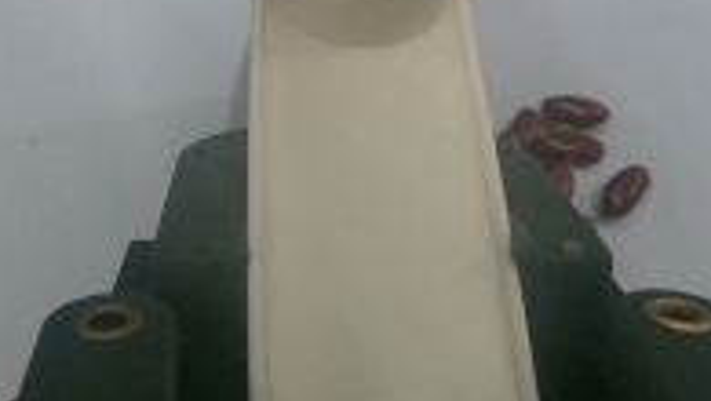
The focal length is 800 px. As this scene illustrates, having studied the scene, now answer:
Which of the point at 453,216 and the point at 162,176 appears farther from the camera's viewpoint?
the point at 162,176

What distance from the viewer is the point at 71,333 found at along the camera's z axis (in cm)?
7.0

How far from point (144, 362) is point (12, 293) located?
116mm

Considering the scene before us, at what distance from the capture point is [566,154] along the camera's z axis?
193mm

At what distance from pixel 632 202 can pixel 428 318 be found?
0.124m

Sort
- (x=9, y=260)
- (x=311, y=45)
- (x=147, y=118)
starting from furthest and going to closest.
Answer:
(x=147, y=118), (x=9, y=260), (x=311, y=45)

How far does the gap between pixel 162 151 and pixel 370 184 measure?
119 millimetres

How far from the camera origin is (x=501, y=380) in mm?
73

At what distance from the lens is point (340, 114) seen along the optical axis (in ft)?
0.290

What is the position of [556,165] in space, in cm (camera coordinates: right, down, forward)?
(4.7, -0.8, 19.1)

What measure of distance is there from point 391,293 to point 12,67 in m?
0.167

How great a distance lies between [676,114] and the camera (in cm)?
20.4

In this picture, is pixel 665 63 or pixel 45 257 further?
pixel 665 63

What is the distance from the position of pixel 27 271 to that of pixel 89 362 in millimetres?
116

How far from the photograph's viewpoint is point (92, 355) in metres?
0.067

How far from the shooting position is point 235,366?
0.254ft

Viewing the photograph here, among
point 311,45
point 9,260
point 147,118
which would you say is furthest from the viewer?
point 147,118

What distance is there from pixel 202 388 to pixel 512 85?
150mm

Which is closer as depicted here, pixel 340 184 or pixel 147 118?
pixel 340 184

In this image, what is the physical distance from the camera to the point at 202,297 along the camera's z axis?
7.8 centimetres

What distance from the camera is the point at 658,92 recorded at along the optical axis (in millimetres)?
208

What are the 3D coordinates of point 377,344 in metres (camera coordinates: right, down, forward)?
(0.002, 0.013, 0.074)

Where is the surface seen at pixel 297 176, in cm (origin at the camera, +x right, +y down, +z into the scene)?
(-0.6, -0.3, 8.4)
